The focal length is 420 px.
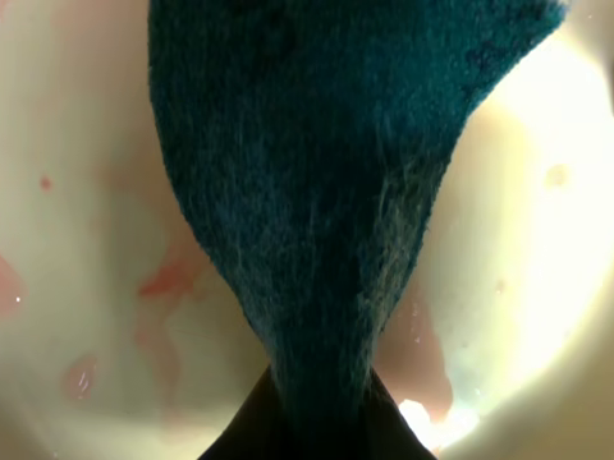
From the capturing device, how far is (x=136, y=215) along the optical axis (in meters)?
0.098

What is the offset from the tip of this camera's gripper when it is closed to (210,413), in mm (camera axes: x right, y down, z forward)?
(-26, 12, 9)

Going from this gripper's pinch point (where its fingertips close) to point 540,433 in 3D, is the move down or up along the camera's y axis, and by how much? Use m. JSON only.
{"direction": "down", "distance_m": 0.019}

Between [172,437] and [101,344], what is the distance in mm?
30

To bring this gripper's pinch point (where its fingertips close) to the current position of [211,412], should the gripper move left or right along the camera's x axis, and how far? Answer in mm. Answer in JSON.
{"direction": "left", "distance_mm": 26}

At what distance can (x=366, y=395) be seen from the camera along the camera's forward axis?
7.1 centimetres

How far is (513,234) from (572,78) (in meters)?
0.038

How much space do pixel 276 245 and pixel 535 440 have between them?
0.306 ft

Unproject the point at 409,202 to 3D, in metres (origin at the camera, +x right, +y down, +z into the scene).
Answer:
(0.016, -0.004, 0.063)

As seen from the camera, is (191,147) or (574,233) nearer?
(191,147)

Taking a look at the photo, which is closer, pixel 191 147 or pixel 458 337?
pixel 191 147

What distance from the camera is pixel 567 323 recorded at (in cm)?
10.4

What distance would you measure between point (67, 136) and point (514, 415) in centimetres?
13.0

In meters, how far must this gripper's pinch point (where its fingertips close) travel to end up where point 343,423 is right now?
0.027

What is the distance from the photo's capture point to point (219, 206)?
0.065 meters

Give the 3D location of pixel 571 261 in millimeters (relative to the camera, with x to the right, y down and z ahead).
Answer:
(67, 8, 102)

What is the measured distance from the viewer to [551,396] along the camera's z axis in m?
0.106

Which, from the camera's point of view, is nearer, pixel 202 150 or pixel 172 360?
pixel 202 150

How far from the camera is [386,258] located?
64 mm

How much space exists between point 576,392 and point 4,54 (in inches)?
6.24

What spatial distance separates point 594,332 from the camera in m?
0.104

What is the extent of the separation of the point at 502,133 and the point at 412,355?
0.192ft

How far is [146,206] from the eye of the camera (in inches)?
3.85

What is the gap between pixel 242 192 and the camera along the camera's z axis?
6.2cm

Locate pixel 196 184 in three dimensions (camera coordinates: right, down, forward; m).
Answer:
(-0.017, -0.007, 0.066)
